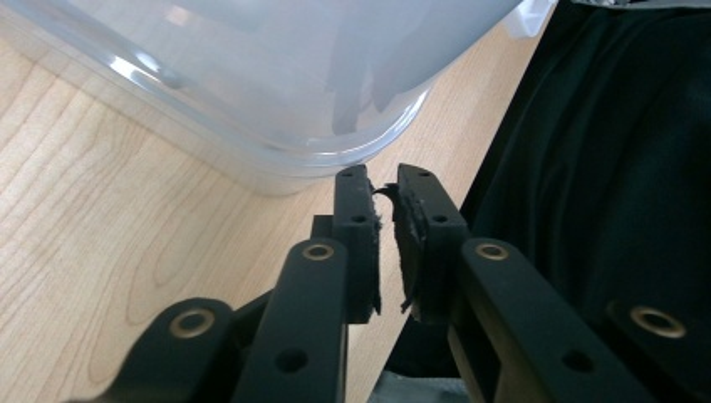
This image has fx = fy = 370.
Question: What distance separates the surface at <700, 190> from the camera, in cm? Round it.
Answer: Somewhere near 20 centimeters.

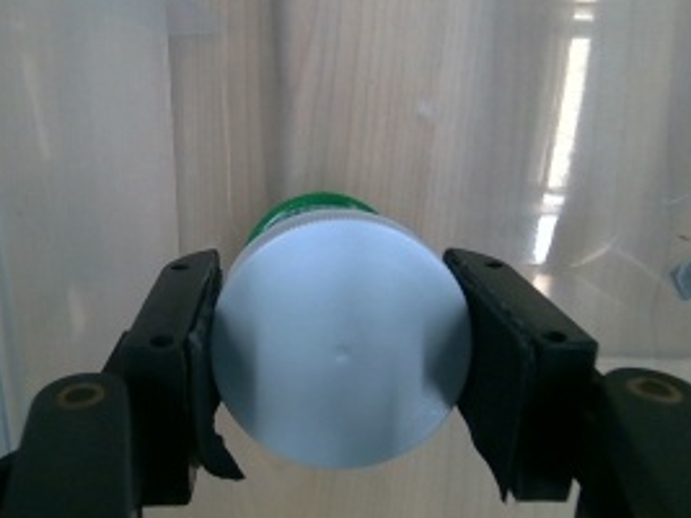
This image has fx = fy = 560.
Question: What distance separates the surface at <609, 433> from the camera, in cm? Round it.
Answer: Somewhere near 7 centimeters.

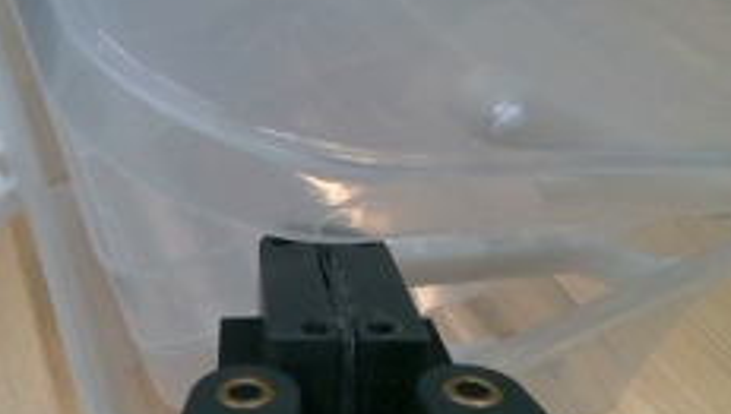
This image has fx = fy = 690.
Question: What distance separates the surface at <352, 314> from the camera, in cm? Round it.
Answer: Somewhere near 8 centimeters.

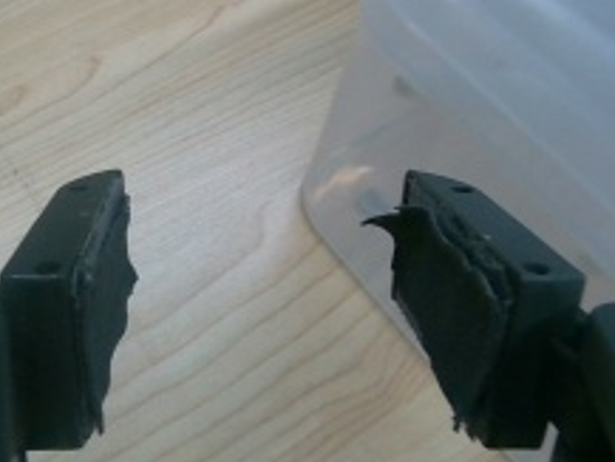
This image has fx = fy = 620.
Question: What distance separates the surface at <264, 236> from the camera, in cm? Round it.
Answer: Somewhere near 22 centimeters.

